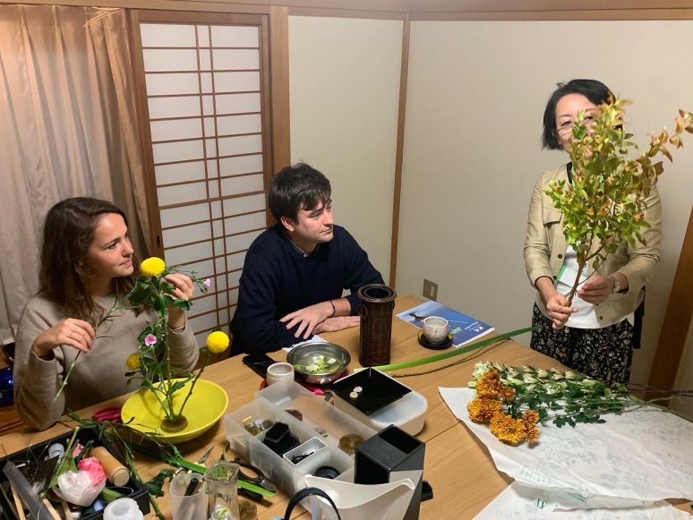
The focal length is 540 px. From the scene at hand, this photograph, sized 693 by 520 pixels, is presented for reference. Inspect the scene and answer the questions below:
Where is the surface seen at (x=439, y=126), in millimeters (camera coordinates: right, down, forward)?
(564, -810, 3290)

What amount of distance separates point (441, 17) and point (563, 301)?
2120 mm

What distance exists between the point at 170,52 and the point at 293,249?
1243 mm

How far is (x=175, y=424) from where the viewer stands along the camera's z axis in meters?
1.35

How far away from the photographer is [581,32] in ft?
8.19

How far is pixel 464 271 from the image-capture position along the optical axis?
334cm

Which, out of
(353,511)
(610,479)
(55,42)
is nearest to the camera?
(353,511)

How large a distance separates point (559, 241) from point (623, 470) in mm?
905

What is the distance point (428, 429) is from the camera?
1.45 m

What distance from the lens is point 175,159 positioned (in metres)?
2.81

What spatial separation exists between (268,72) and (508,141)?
1347 millimetres

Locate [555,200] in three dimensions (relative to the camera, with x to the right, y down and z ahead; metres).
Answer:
(0.57, -0.16, 1.48)

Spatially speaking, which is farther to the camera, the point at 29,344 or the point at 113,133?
the point at 113,133

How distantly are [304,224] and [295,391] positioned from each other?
80 centimetres

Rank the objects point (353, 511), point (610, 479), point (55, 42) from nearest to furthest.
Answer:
point (353, 511) < point (610, 479) < point (55, 42)

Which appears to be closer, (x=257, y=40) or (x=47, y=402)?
(x=47, y=402)

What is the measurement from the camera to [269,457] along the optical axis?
1224mm

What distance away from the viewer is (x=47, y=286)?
156cm

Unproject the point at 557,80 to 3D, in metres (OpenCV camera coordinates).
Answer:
(1.03, -0.87, 2.64)

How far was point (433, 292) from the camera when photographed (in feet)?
11.8

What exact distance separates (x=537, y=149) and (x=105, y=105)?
7.22 feet

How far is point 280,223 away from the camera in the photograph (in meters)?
2.18

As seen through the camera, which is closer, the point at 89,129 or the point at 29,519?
the point at 29,519
